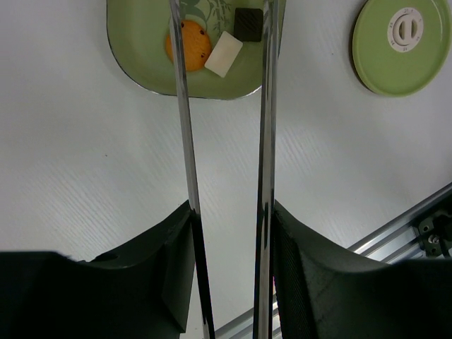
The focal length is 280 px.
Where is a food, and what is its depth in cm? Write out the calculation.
Position in the image: (228, 47)
Edge pixels: (214, 72), (233, 37)
Size in pixels = √((233 − 214)² + (72 − 37)²) = 40 px
Physical size ≈ 3.5 cm
Depth = focal length × physical size / size in pixels = 280 × 3.5 / 40 = 24.5 cm
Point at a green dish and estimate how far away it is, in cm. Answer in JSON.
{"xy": [137, 22], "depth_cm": 23.9}
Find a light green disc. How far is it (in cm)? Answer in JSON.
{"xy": [400, 35], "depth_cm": 28.9}
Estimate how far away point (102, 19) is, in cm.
24.0
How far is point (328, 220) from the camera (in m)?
0.339
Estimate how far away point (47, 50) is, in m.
0.238
